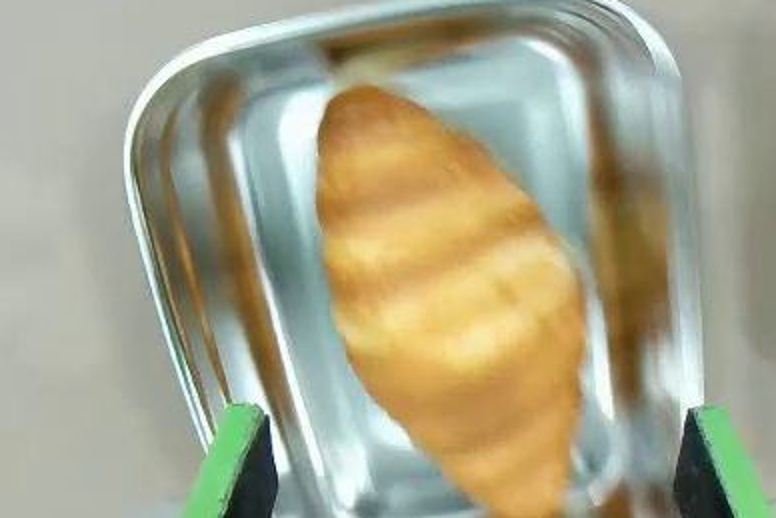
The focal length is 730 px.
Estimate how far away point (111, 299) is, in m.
0.22
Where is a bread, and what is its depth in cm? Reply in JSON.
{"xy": [459, 299], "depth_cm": 17.7}
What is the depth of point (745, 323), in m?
0.23
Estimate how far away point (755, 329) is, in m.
0.24
